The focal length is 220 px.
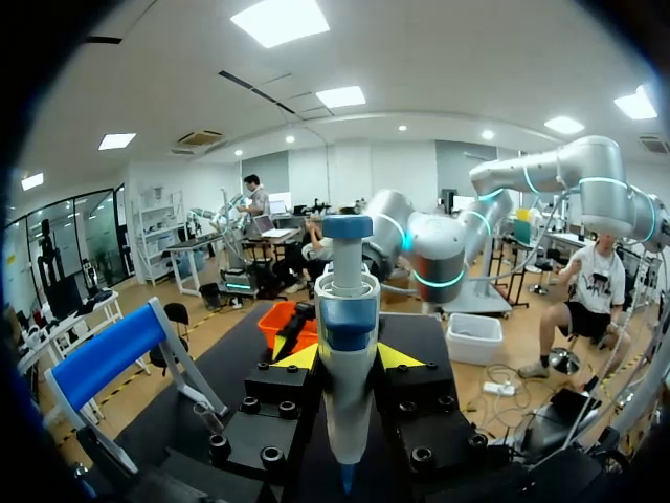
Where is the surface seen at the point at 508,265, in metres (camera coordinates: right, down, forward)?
(2.972, 0.066, 3.275)

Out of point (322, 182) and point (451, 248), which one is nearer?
point (451, 248)

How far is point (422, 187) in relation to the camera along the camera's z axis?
190.54 inches

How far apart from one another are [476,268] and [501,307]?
1.504 meters

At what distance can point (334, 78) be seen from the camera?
1.957m

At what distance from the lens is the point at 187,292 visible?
2726mm

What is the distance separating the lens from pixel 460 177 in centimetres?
459.2

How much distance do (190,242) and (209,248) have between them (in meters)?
2.155

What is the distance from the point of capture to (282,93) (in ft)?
7.189

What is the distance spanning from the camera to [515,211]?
4.297 meters

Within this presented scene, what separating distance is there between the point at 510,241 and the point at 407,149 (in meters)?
3.634

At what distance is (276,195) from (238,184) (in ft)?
4.796

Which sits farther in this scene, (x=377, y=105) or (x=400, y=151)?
(x=400, y=151)

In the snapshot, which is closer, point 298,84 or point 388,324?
point 388,324

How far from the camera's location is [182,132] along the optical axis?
8.048ft

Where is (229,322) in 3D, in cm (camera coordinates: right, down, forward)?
(-122.8, 63.9, 207.4)

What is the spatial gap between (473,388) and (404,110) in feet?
12.680

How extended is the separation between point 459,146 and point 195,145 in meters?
5.887

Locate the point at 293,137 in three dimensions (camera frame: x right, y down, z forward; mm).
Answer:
(-1112, -2665, 4149)

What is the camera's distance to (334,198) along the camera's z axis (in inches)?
207.38

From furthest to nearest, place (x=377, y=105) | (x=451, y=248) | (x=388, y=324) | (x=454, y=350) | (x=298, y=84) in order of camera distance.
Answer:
(x=377, y=105) > (x=298, y=84) > (x=454, y=350) > (x=388, y=324) > (x=451, y=248)

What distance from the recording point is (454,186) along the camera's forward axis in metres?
4.681

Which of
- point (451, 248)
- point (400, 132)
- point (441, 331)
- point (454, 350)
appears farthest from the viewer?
point (400, 132)
